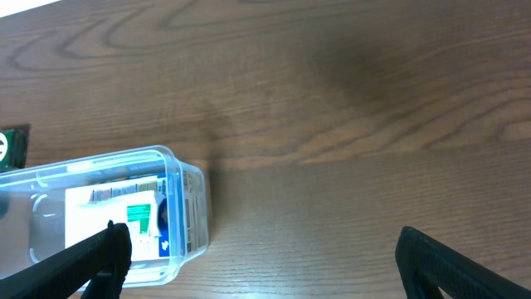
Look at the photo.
How far are the gripper fingertips from the container at (133, 187)? In cm, please. Round it.
27
